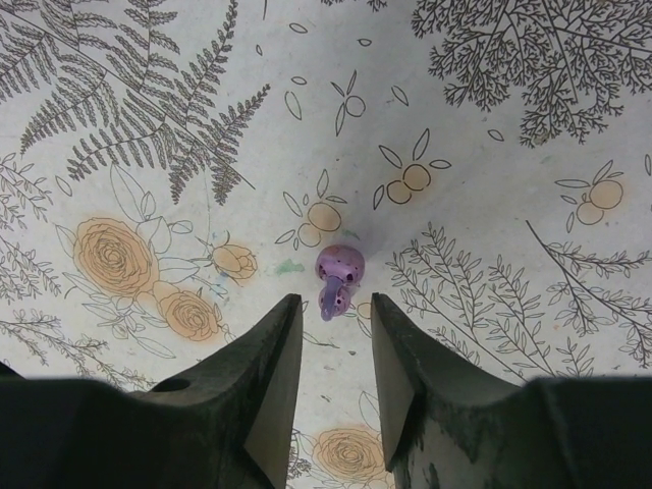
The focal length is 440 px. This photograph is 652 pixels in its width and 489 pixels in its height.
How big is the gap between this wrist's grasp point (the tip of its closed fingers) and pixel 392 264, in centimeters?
3.1

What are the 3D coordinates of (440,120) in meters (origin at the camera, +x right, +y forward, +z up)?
(0.037, 0.141, 0.040)

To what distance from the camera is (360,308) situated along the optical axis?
0.179m

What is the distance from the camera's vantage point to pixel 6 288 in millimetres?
218

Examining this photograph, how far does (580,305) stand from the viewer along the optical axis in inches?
6.20

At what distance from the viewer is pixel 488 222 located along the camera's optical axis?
0.152 meters

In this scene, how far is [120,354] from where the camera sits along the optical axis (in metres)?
0.221

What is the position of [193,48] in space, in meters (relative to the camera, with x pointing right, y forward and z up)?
(-0.044, 0.148, 0.065)

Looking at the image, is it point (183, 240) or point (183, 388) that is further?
point (183, 240)

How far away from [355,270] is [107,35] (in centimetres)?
11.8

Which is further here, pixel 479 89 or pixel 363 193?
pixel 363 193

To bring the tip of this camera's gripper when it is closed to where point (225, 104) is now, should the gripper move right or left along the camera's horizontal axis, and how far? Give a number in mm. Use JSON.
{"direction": "left", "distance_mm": 38}

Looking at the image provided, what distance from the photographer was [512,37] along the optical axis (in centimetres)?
12.6

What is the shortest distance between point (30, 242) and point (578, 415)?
0.751 feet

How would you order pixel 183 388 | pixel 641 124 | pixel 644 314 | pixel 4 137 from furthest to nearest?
1. pixel 4 137
2. pixel 644 314
3. pixel 641 124
4. pixel 183 388

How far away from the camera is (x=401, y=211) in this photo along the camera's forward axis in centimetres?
15.7

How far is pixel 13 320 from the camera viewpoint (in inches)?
8.94

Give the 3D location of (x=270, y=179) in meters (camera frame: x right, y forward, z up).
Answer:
(-0.020, 0.163, 0.024)

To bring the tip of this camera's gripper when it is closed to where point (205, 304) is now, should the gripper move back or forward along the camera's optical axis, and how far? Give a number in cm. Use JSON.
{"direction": "forward", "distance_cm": 4.6}

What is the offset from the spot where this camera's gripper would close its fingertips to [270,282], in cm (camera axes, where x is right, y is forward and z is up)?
(-2.6, 3.4, 0.4)

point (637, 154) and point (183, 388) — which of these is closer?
point (183, 388)

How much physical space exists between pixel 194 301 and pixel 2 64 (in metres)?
0.115

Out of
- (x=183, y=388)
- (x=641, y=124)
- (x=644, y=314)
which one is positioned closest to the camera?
(x=183, y=388)

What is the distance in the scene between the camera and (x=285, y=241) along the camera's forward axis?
17.3cm

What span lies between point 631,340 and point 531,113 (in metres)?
0.095

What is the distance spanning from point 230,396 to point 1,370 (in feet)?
0.834

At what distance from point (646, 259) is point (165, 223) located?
17.8 centimetres
